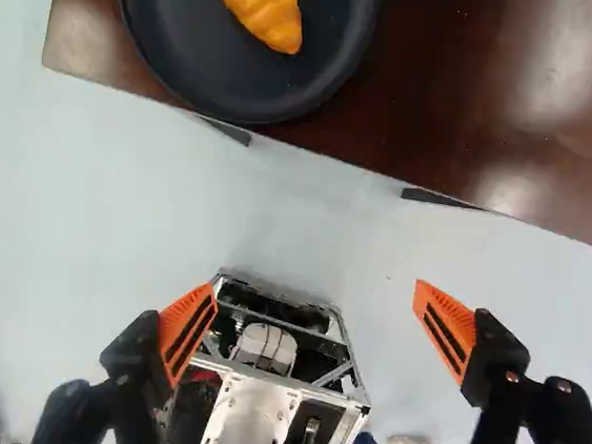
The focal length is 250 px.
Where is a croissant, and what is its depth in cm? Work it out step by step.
Location: (265, 12)
Endpoints: (232, 14), (300, 14)
Size in the image = 300 − 232 = 68 px
True size ≈ 6.2 cm
Distance = focal length × true size / size in the image = 250 × 6.2 / 68 = 22.8 cm
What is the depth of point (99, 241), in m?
0.964
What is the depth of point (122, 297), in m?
1.021
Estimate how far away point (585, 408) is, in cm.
9.0
